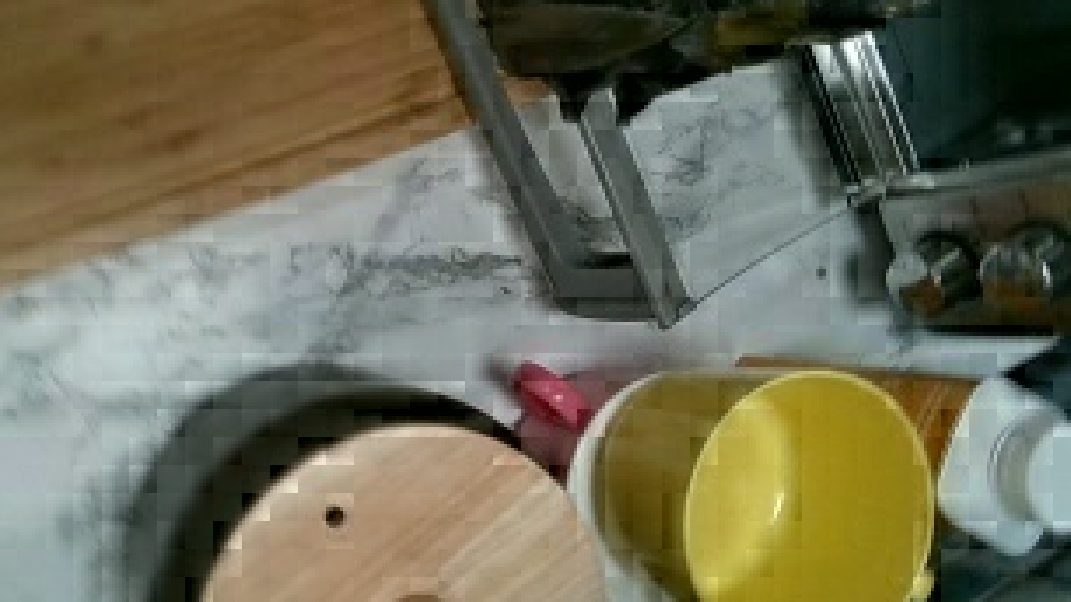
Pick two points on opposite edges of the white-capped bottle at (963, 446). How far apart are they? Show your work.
Actual size: about 5.3 cm
Edge pixels: (937, 488), (1007, 379)
Apparent size = sqrt((1007 - 937)^2 + (488 - 379)^2) = 130 px
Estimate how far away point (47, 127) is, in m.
0.457
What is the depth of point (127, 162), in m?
0.467
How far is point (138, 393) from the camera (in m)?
0.484
